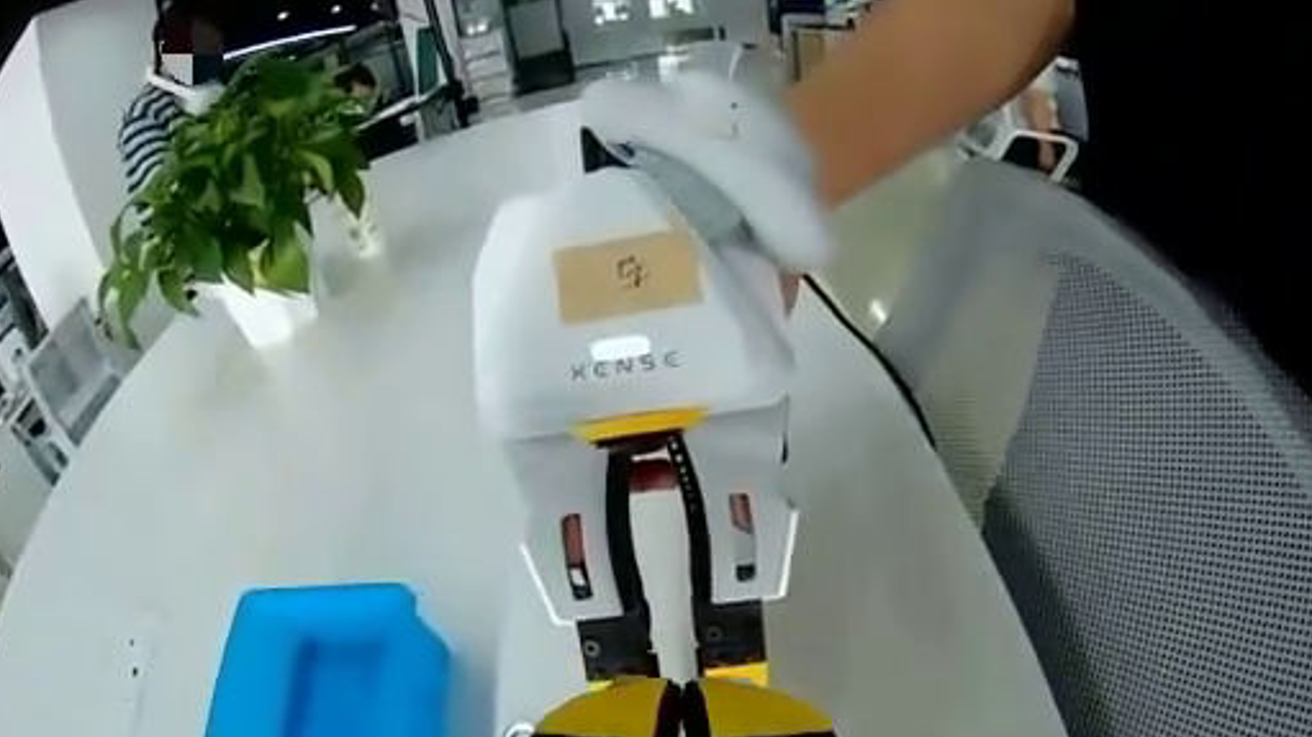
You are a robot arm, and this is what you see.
est. length of the tan sticker	2.5 cm
